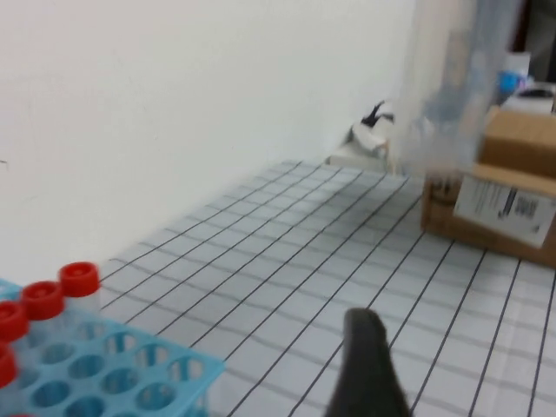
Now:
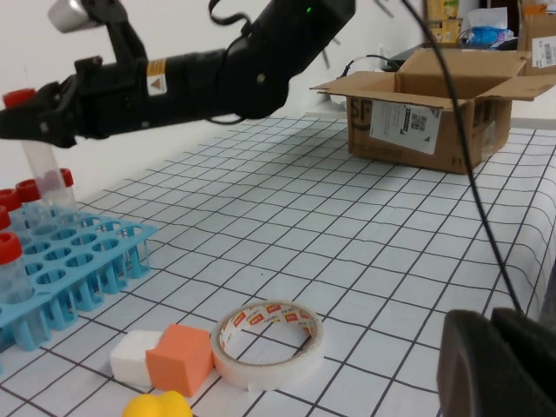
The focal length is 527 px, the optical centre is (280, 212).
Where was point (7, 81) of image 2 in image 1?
[8, 121]
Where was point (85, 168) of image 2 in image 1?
[95, 231]
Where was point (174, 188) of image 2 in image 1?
[207, 262]
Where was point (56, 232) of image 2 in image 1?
[73, 359]
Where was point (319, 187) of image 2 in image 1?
[399, 279]
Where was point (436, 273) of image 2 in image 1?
out of view
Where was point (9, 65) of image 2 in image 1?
[13, 101]
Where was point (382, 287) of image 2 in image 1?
out of view
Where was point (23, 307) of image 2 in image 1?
out of view
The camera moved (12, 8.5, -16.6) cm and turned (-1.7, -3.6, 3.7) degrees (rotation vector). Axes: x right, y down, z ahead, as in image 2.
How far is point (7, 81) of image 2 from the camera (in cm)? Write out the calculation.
Same point in image 1: (8, 121)
Lens distortion: small
Without the rotation = (8, 121) rotated by (1.7, 3.6, -3.7) degrees = (42, 124)
Shift in y = 124 - 81 = 43 px
Pixels from centre = 124 - 212 = -88 px
Depth = (focal length * move down - pixels from centre * move ahead) / shift = (527 * 8.5 - (-88) * (-16.6)) / 43 = (4479.5 - 1460.8) / 43 = 3018.7 / 43 = 70.2 cm
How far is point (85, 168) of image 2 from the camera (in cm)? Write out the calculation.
Same point in image 1: (95, 231)
Lens distortion: small
Without the rotation = (95, 231) rotated by (1.7, 3.6, -3.7) degrees = (133, 226)
Shift in y = 226 - 168 = 58 px
Pixels from centre = 226 - 212 = 14 px
Depth = (focal length * move down - pixels from centre * move ahead) / shift = (527 * 8.5 - 14 * (-16.6)) / 58 = (4479.5 - (-232.4)) / 58 = 4711.9 / 58 = 81.2 cm
